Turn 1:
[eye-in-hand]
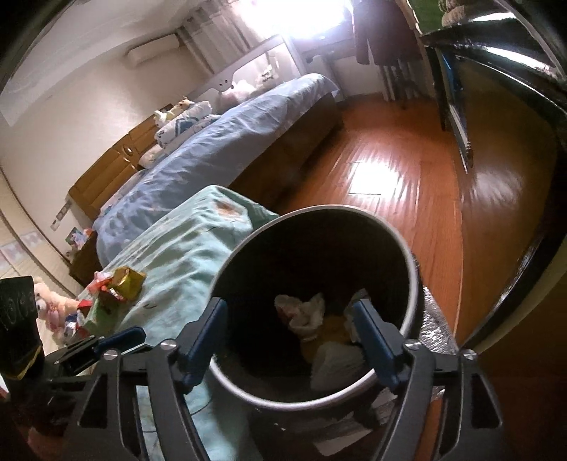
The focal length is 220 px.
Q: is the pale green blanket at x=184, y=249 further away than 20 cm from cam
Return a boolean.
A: true
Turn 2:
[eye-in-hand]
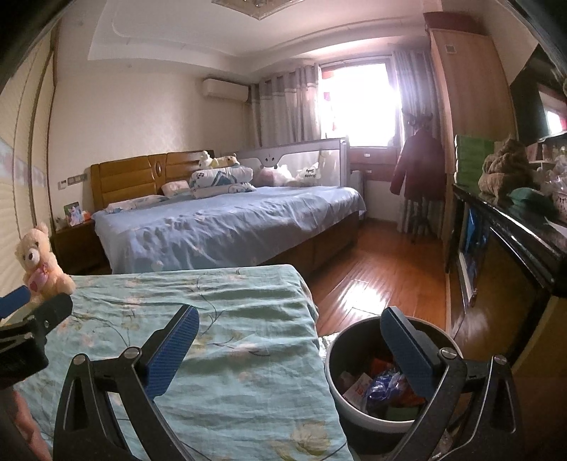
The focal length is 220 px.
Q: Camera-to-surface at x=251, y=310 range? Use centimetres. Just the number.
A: 31.3
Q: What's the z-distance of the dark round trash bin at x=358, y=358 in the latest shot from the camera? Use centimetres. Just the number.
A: 29.3
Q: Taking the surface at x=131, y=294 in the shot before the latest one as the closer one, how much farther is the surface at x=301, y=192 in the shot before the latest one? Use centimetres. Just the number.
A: 83.9
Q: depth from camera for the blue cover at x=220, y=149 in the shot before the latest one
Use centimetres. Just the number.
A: 71.6
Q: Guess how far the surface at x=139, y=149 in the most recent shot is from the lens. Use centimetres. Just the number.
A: 180.4
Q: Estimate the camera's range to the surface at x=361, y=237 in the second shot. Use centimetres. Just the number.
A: 190.8
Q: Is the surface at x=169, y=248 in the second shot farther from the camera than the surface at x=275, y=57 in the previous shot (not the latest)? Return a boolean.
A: false
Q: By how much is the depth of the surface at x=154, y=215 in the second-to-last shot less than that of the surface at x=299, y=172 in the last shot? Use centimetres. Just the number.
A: 144.2
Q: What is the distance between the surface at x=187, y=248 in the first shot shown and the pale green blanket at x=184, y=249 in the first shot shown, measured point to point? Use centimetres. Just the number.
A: 0.6
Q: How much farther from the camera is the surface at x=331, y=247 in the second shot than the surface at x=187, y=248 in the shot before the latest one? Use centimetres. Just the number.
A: 116.3
